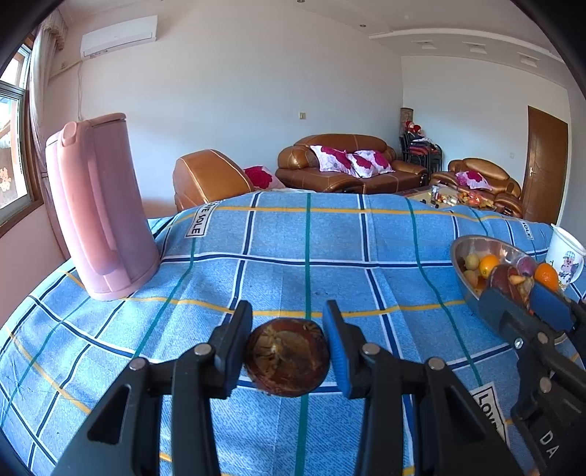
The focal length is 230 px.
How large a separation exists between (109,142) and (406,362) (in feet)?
1.033

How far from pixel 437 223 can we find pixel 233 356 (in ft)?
1.082

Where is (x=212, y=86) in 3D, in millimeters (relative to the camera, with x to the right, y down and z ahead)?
(-771, -1699, 1778)

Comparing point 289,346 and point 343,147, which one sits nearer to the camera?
point 289,346

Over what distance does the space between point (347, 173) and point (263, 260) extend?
2.166 metres

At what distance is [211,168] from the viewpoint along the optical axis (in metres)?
1.147

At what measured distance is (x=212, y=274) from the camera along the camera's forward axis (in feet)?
0.884

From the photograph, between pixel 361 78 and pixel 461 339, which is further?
pixel 361 78

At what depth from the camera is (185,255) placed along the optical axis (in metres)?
0.294

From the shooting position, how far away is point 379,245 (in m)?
0.287

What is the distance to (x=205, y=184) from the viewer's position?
1.079 meters

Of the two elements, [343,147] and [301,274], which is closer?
[301,274]

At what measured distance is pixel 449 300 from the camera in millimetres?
208

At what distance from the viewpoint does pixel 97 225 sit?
0.511 ft

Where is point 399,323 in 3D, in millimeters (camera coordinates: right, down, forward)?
(110, 71, 192)

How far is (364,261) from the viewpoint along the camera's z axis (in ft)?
0.920

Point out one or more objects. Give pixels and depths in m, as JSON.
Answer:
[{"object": "checked desk cloth", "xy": [329, 248], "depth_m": 0.291}]

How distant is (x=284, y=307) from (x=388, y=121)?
14.059ft
